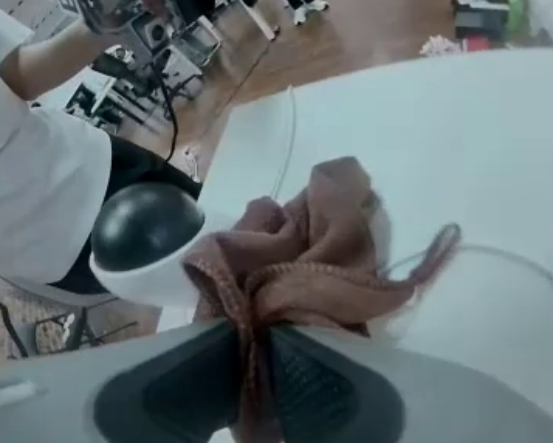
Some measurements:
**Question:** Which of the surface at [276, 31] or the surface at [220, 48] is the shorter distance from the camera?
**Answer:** the surface at [276, 31]

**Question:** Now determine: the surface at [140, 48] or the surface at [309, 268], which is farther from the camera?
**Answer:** the surface at [140, 48]

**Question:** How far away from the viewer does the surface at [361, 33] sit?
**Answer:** 1.36 m

